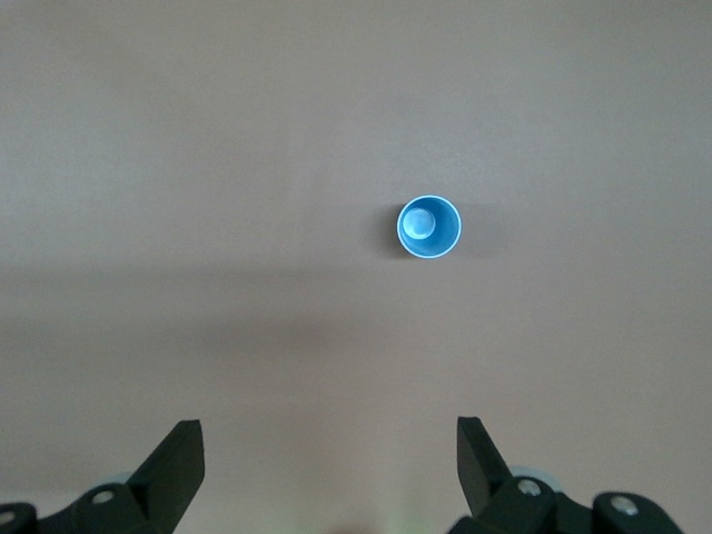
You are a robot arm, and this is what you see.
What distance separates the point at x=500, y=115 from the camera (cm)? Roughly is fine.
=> 61 centimeters.
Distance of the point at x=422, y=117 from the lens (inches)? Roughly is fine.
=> 24 inches.
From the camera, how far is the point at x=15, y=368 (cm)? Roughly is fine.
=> 69 centimeters.
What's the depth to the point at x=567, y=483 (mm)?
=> 691 millimeters.
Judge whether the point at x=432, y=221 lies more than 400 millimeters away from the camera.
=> Yes.
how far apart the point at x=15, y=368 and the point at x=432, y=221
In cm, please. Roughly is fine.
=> 70 centimeters.
